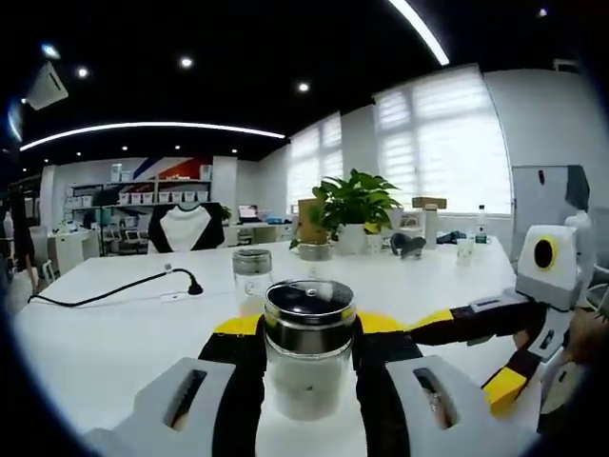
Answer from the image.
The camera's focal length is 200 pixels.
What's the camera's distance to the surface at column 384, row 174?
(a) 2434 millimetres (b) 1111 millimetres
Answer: (a) 2434 millimetres
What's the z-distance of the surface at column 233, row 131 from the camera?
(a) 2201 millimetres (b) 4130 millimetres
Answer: (b) 4130 millimetres
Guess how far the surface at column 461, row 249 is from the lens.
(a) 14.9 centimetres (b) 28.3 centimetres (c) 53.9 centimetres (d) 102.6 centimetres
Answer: (c) 53.9 centimetres
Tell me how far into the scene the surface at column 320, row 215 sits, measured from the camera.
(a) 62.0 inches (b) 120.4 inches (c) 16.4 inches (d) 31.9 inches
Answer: (d) 31.9 inches
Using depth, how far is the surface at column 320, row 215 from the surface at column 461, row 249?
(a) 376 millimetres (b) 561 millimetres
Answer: (b) 561 millimetres
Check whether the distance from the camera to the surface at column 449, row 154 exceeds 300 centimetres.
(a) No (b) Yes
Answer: (a) No
